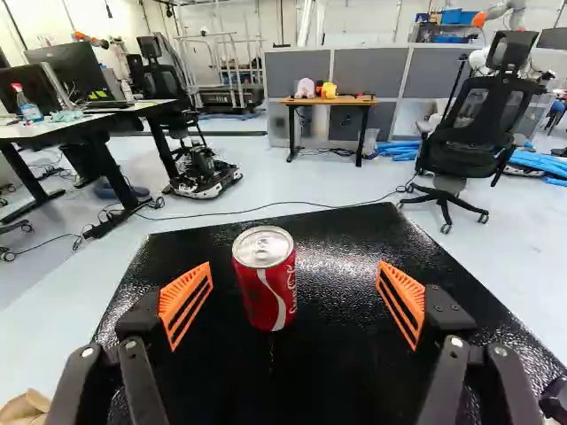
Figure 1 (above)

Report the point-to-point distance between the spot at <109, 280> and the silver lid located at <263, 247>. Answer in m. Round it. Around 1.6 m.
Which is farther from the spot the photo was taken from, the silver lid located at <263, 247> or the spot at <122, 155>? Looks like the spot at <122, 155>.
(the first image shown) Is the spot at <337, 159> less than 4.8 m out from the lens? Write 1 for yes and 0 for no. 1
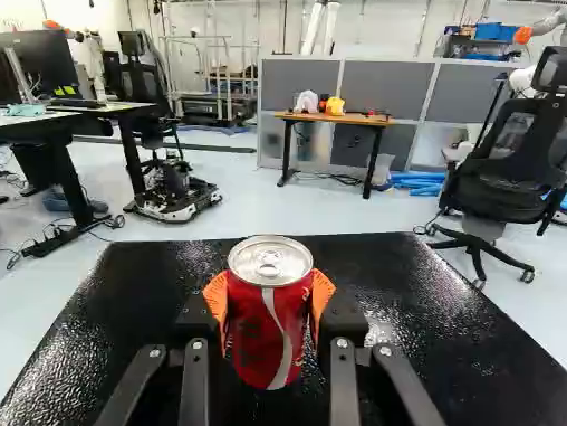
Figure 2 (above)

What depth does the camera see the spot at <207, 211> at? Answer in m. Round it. Roughly 2.2 m from the viewpoint.
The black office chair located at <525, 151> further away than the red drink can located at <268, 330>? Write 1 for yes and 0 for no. 1
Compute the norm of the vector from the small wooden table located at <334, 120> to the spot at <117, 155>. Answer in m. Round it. About 3.0 m.
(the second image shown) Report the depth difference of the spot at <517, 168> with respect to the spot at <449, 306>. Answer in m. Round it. Looks like 1.1 m.
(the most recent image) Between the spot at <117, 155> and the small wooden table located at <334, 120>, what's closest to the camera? I'd say the small wooden table located at <334, 120>.
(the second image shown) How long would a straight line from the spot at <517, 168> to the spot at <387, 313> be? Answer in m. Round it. Best guess: 1.6 m.
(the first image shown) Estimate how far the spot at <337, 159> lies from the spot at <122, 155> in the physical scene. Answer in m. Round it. Just about 3.2 m.
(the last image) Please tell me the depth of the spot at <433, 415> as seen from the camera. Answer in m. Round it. 0.1 m from the camera.
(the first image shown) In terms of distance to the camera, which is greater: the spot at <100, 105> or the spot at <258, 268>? The spot at <100, 105> is the more distant one.
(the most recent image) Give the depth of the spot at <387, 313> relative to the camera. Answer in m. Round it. 0.3 m.
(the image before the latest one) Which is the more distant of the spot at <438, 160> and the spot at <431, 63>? The more distant is the spot at <431, 63>.
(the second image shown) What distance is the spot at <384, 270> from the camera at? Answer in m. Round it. Approximately 0.3 m.
